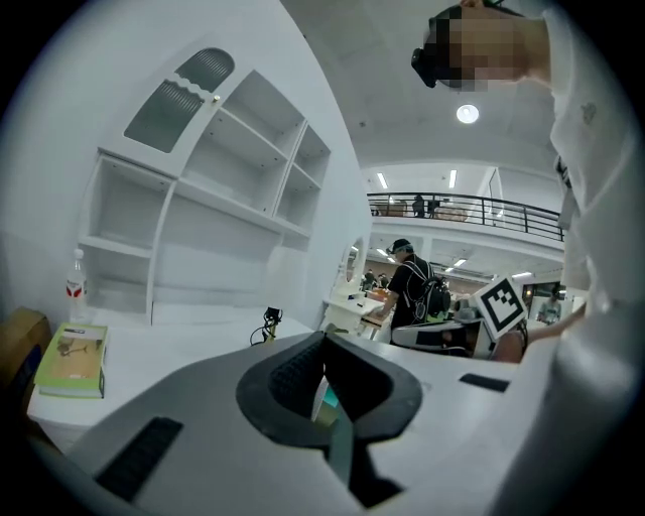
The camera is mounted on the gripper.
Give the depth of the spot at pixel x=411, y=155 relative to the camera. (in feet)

13.1 ft.

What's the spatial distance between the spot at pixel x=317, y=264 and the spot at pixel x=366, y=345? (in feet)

4.5 ft.

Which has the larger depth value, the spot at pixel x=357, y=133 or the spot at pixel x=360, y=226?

The spot at pixel x=357, y=133.

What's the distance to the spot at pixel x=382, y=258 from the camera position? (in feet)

17.3 ft.

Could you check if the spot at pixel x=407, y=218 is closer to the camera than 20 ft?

Yes.

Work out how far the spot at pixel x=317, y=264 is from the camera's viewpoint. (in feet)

4.7 ft.

